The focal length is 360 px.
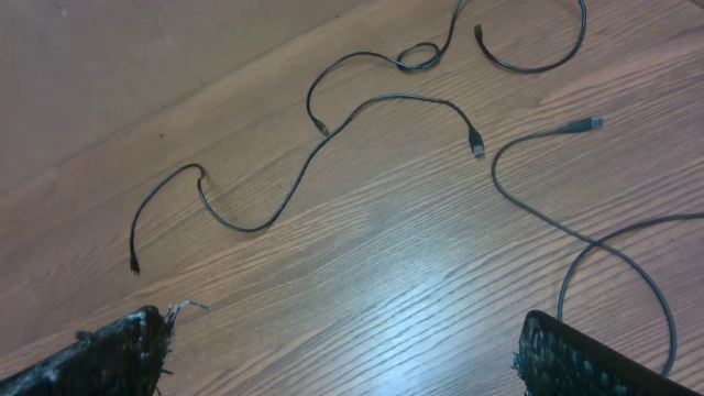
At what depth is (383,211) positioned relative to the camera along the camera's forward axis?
0.490 metres

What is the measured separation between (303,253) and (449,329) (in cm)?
21.4

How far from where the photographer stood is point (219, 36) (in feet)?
2.158

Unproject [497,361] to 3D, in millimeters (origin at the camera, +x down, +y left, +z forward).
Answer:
(176, -159, 377)

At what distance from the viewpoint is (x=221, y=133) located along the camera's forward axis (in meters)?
0.650

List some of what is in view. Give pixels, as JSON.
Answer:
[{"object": "curved cable", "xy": [538, 70]}, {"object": "long wavy cable", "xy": [275, 215]}]

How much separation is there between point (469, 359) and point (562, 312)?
0.365 ft

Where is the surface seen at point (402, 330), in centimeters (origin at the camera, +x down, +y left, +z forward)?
(15.8, -6.3, 41.8)

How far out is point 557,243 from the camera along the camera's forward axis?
410 mm

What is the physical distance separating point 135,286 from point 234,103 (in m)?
0.358

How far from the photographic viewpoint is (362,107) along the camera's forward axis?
22.89 inches

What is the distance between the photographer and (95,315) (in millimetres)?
554

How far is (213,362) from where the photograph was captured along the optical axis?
0.466 metres

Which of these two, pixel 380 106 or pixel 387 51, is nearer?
pixel 380 106

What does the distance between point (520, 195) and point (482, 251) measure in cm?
8.8

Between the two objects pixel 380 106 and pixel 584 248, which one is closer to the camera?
pixel 584 248

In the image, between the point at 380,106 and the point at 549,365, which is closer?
the point at 549,365

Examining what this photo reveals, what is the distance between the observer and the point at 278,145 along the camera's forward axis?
0.597 metres
